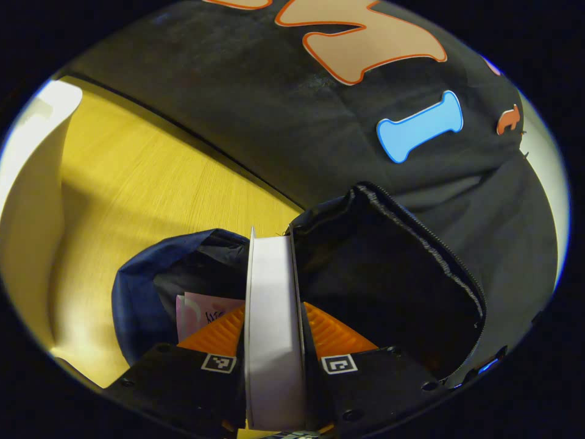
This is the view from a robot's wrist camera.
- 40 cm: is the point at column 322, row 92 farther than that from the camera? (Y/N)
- N.
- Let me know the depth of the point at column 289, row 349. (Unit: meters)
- 0.091 m from the camera.
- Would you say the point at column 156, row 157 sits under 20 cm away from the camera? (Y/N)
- N.
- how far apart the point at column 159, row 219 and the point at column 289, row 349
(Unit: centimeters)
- It comes to 27.8 cm.
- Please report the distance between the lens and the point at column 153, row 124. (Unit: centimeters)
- Approximately 28.2 cm.
